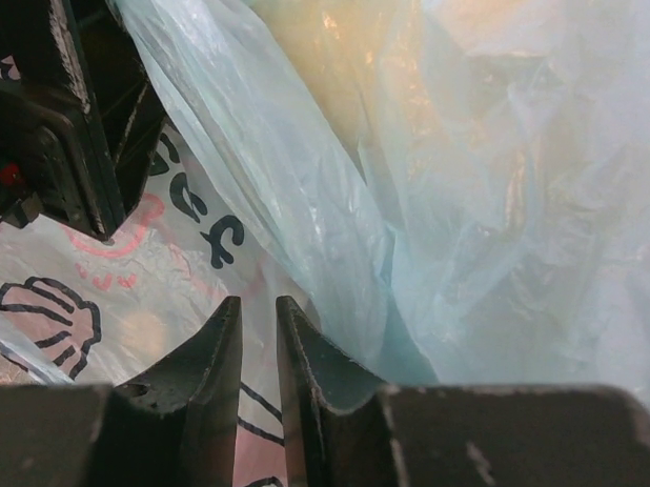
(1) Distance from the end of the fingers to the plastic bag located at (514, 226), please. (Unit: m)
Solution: The gap is 0.094 metres.
